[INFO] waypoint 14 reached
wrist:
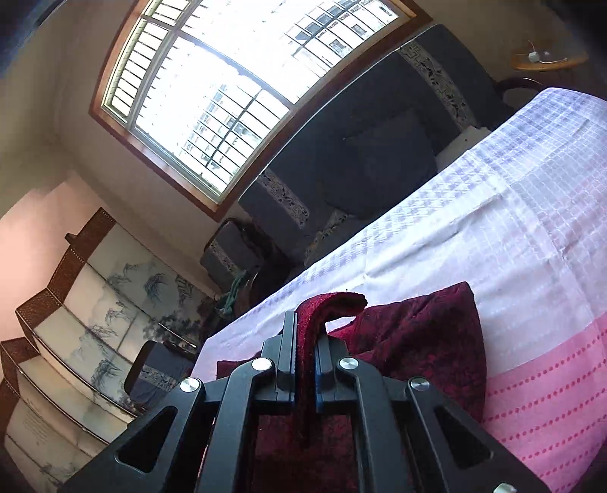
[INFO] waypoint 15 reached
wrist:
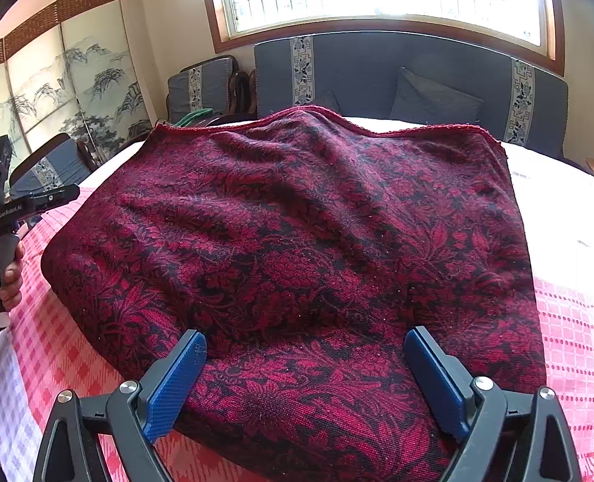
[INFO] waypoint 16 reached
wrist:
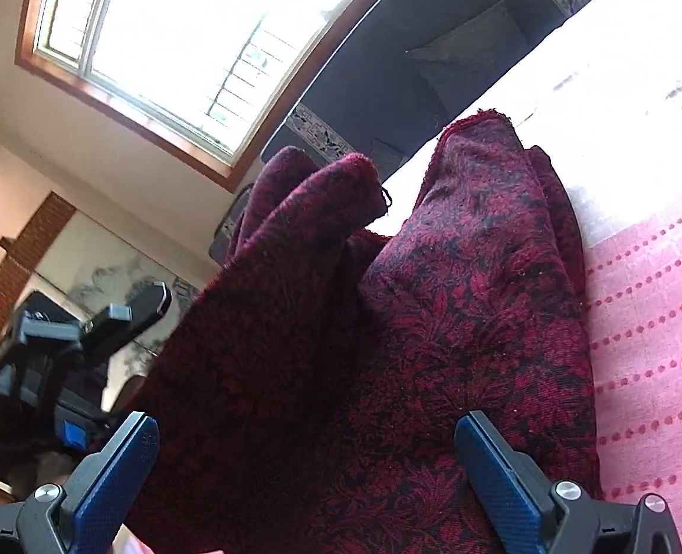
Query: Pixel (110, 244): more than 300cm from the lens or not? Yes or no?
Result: no
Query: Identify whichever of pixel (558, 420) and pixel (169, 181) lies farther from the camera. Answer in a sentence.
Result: Pixel (169, 181) is the more distant one.
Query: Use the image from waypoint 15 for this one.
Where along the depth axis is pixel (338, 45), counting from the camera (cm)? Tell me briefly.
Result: Looks like 94.1cm.
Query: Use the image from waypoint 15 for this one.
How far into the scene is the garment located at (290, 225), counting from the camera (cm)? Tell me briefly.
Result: Close to 15.0cm.
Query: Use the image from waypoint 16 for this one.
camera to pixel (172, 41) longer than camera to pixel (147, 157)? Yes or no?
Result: no
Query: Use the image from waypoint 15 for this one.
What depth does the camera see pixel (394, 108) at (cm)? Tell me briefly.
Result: Looks like 94.4cm.
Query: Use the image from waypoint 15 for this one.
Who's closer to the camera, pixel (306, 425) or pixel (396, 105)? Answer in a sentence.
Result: Pretty sure it's pixel (306, 425).
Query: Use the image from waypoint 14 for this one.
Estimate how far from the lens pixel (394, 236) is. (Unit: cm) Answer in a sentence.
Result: It's roughly 33.8cm from the lens.
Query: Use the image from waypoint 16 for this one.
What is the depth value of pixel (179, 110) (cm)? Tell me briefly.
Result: 176.7cm, roughly.
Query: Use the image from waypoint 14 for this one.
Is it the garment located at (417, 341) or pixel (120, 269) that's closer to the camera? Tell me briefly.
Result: Should be the garment located at (417, 341).
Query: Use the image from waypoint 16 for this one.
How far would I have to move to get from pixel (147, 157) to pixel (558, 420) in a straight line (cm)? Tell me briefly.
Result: Somewhere around 214.4cm.
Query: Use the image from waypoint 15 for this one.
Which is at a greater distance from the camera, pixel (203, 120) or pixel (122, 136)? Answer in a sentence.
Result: Pixel (122, 136), it's more distant.
